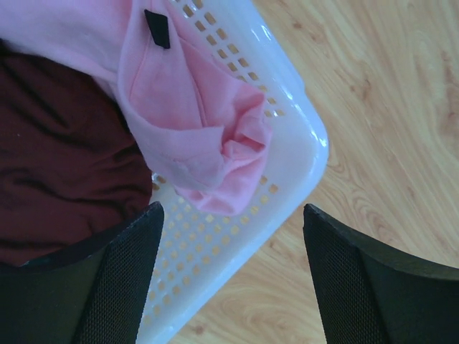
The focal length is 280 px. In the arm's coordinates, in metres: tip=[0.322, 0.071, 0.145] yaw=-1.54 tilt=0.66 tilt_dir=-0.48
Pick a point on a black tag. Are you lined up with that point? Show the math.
Black tag: at (156, 21)
Going straight down, the gripper lands at: (214, 191)
Error right in the picture ≈ -0.030 m
Error up in the picture ≈ 0.095 m
Picture right, in the arm's axes = (cos(yaw), sin(yaw)) = (cos(-1.54), sin(-1.54)) = (0.031, -1.000)
Picture up, in the arm's axes = (-sin(yaw), cos(yaw)) = (1.000, 0.031)
Move = error right × picture right + error up × picture up = -0.030 × (0.031, -1.000) + 0.095 × (1.000, 0.031) = (0.094, 0.033) m
Goal = tip + move = (0.322, 0.071) + (0.094, 0.033) = (0.416, 0.104) m
Distance to move = √(0.094² + 0.033²) = 0.100 m
Lined up (within 0.02 m)? 0.100 ≥ 0.02, so no
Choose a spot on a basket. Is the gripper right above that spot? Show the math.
Basket: at (204, 247)
Going straight down, the gripper lands at: (214, 191)
Error right in the picture ≈ -0.003 m
Error up in the picture ≈ -0.051 m
Picture right, in the arm's axes = (cos(yaw), sin(yaw)) = (cos(-1.54), sin(-1.54)) = (0.031, -1.000)
Picture up, in the arm's axes = (-sin(yaw), cos(yaw)) = (1.000, 0.031)
Move = error right × picture right + error up × picture up = -0.003 × (0.031, -1.000) + (-0.051) × (1.000, 0.031) = (-0.051, 0.001) m
Goal = tip + move = (0.322, 0.071) + (-0.051, 0.001) = (0.271, 0.072) m
Distance to move = √((-0.051)² + 0.001²) = 0.051 m
Lined up (within 0.02 m)? 0.051 ≥ 0.02, so no
